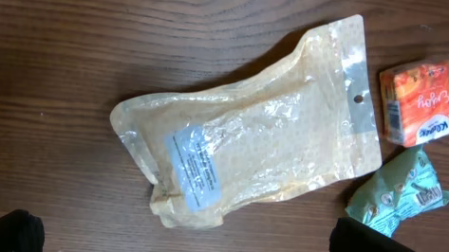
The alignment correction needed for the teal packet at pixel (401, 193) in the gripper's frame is 8 in right and 5 in down.
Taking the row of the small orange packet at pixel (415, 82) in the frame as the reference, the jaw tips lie below it.
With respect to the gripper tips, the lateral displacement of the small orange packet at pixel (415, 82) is 8 in right.
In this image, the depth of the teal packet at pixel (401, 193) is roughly 12 in.
